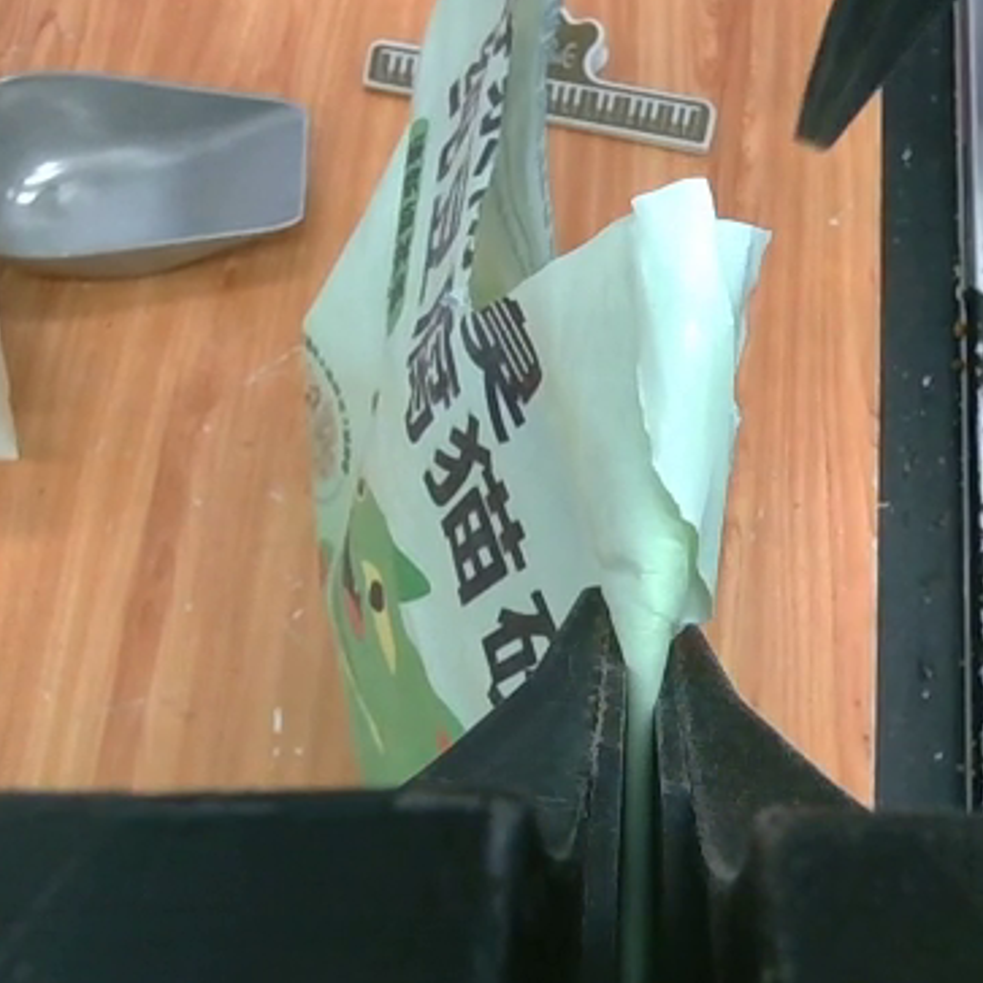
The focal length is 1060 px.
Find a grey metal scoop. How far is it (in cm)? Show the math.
Position in the image: (109, 177)
Edge pixels: (124, 79), (124, 274)
Apparent size = 274 - 79 = 195 px
True size ~ 7.9 cm
Distance from the camera = focal length * true size / apparent size = 1060 * 7.9 / 195 = 42.9 cm
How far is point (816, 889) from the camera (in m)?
0.032
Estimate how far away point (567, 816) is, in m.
0.073
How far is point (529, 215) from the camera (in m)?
0.185
